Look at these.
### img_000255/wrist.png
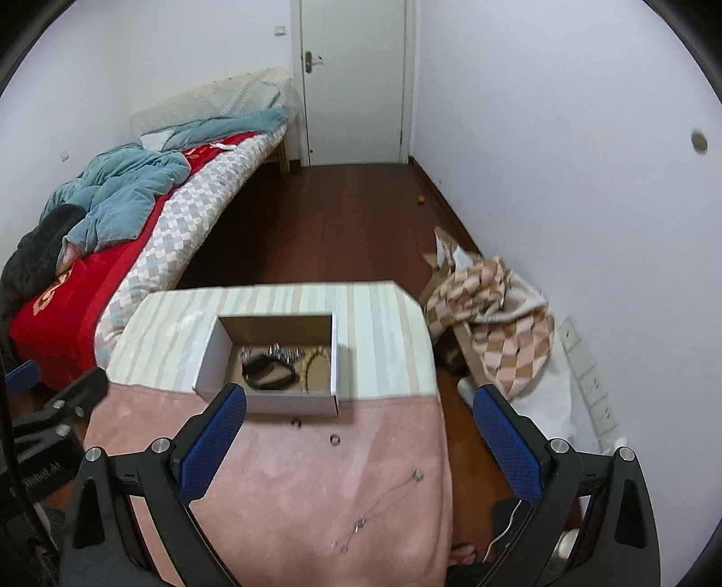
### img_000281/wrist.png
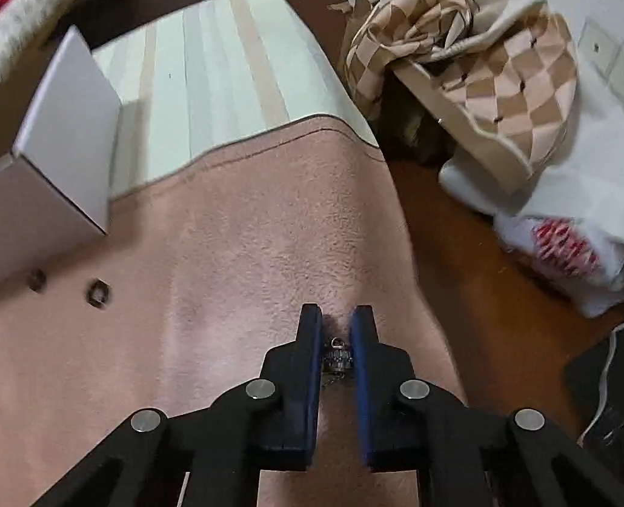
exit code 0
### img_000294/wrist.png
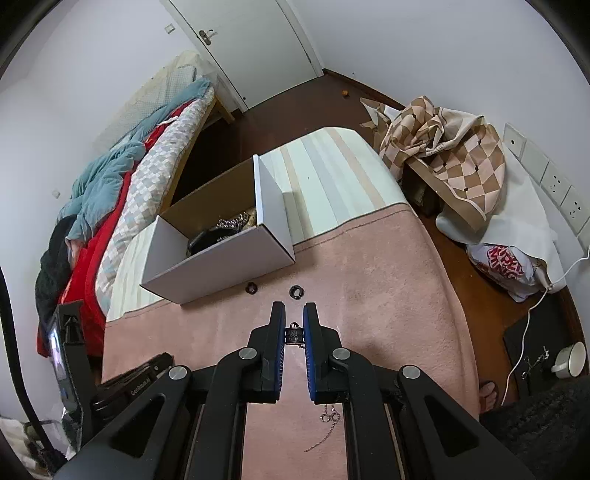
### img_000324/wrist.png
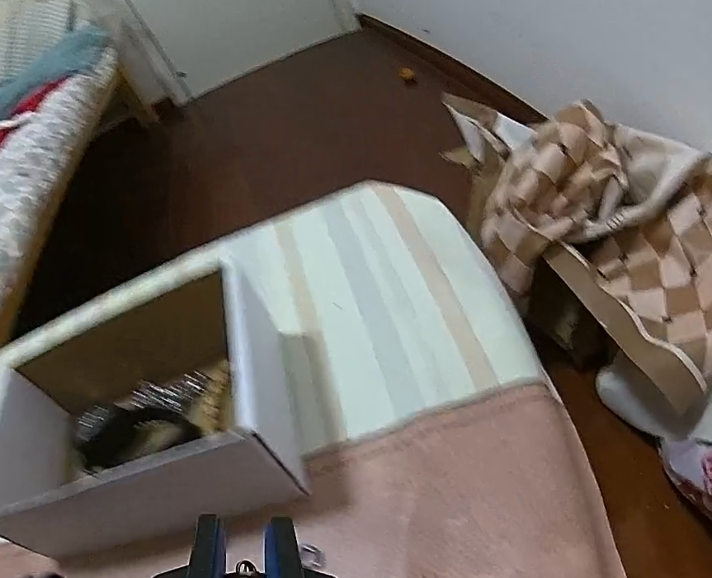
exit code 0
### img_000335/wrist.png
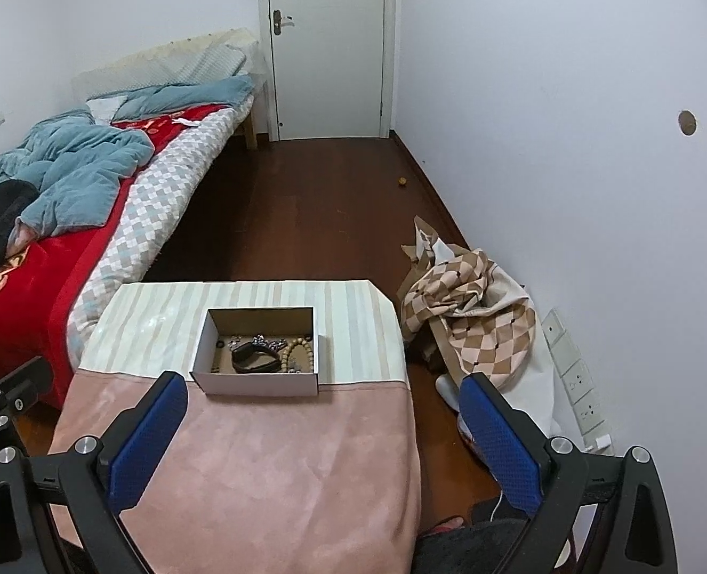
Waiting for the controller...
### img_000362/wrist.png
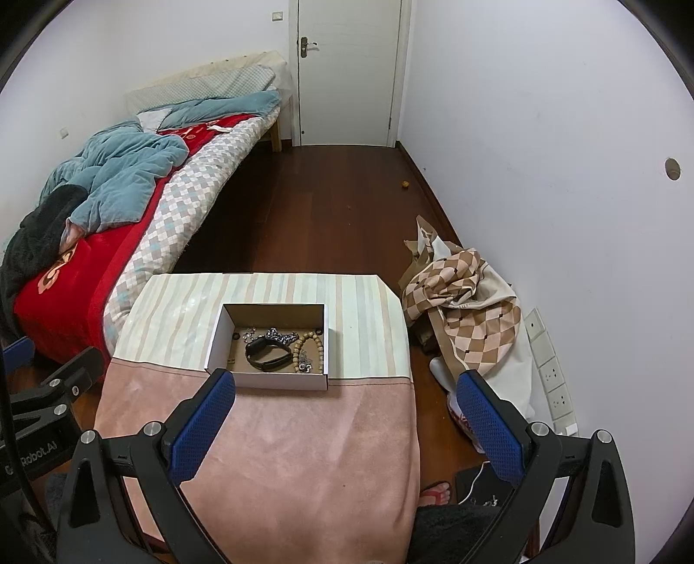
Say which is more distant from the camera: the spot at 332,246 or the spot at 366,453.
The spot at 332,246
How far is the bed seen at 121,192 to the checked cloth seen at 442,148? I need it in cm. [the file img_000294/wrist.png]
Approximately 105.9 cm
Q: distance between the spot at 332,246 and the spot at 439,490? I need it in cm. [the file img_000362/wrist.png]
Approximately 111.6 cm
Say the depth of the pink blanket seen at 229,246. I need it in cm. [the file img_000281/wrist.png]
Approximately 16.2 cm
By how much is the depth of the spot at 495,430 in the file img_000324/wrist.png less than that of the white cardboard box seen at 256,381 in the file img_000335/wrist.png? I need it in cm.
18.6 cm
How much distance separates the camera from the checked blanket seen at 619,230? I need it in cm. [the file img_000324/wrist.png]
Approximately 62.9 cm
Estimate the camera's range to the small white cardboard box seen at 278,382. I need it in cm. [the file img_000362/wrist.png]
Approximately 36.8 cm
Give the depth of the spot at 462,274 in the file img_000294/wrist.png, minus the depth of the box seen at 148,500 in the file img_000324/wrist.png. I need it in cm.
30.7 cm
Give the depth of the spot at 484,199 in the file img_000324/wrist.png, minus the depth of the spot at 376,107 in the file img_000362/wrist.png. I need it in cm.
-109.0 cm
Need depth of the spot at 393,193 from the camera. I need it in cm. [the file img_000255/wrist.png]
Approximately 178.2 cm
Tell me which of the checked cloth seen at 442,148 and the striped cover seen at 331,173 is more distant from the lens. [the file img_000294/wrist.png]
The checked cloth
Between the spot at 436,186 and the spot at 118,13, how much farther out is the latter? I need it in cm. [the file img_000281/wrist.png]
Approximately 78.9 cm
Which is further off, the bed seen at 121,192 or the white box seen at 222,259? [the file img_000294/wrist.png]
The bed
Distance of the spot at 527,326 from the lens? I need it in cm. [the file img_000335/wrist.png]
Approximately 78.0 cm
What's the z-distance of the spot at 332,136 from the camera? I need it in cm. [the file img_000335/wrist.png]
Approximately 238.5 cm
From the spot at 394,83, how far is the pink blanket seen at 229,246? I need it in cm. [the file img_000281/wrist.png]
Approximately 48.9 cm
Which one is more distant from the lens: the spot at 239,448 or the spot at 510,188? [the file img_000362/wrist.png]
The spot at 510,188
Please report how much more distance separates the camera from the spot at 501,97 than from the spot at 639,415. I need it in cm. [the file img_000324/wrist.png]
Approximately 69.4 cm
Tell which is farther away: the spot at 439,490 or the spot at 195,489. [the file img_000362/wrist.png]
The spot at 439,490
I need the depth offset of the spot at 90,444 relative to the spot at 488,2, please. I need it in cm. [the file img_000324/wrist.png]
Approximately -81.0 cm
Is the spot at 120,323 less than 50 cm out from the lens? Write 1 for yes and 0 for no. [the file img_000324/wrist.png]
1
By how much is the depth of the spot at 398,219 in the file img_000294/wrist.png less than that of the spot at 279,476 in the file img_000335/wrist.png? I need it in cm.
16.8 cm
